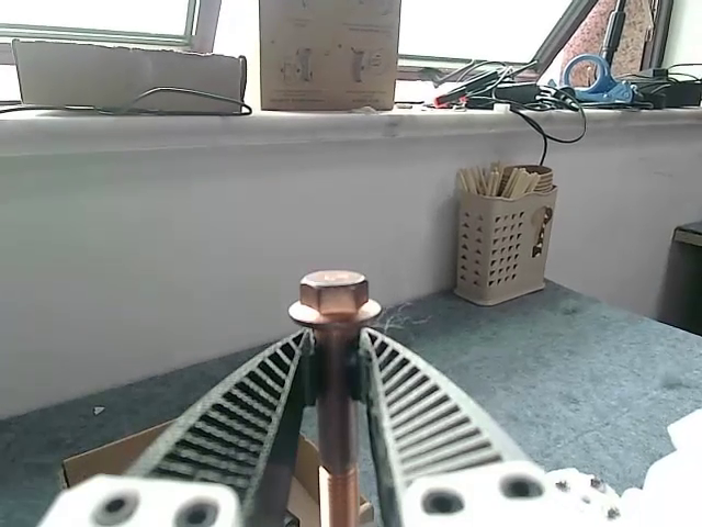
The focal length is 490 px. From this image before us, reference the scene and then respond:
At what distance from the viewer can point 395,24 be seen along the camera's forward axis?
2.020 ft

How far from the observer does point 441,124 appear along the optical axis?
2.083 ft

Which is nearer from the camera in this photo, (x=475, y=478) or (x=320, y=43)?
(x=475, y=478)

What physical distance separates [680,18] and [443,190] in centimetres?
93.0

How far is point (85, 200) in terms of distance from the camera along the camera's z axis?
447 mm

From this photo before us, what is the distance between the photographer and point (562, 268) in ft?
2.994

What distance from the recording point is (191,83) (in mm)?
449

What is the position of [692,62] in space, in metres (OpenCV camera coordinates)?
(0.805, -0.473, 1.159)

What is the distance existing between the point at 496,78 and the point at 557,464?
1.789ft

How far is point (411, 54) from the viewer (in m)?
1.136

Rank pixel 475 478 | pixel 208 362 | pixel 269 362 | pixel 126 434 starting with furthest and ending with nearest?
pixel 208 362 → pixel 126 434 → pixel 269 362 → pixel 475 478

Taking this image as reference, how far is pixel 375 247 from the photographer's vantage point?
0.658 metres

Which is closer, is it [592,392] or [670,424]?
[670,424]

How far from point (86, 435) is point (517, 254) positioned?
582 millimetres

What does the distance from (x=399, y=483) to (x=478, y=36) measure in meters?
1.328

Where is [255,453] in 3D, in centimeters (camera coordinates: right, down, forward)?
(-1.7, 3.4, 8.8)

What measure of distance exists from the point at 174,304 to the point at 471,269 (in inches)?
16.18

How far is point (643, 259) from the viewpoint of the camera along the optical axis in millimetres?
1096

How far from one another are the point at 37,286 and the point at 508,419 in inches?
17.62

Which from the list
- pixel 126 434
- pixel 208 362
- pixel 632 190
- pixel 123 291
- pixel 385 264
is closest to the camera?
pixel 126 434

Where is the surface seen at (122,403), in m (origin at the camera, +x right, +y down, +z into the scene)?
(-0.222, 0.136, 0.483)

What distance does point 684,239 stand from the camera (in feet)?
3.849

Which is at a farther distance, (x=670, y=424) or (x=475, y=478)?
(x=670, y=424)
